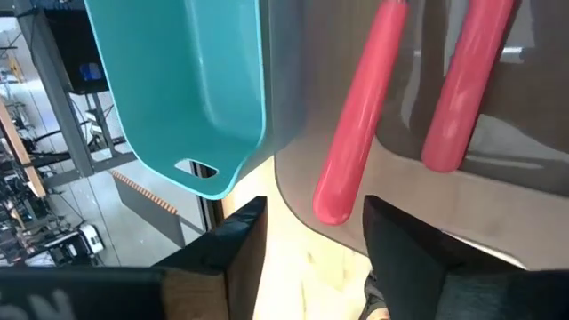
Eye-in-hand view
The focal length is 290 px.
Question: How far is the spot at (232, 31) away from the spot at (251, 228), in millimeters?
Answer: 203 mm

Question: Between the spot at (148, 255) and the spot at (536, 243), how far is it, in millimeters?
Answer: 3782 mm

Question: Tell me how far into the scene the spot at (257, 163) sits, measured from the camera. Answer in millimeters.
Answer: 176 mm

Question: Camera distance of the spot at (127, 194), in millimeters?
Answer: 3130 mm

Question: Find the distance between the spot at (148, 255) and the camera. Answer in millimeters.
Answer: 3339 mm

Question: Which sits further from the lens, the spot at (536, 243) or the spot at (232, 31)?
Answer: the spot at (232, 31)

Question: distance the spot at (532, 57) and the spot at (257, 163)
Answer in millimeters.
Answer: 143 mm

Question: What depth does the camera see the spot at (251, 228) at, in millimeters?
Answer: 78 mm

